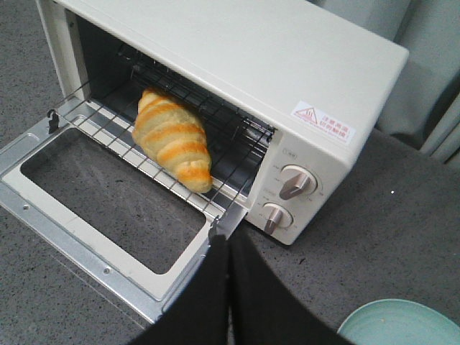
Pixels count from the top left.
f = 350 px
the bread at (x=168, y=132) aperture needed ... 69 millimeters
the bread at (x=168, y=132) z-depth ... 382 millimeters
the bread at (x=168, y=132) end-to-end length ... 111 millimeters
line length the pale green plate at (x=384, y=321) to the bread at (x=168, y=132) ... 331 millimeters
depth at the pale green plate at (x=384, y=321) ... 415 millimeters
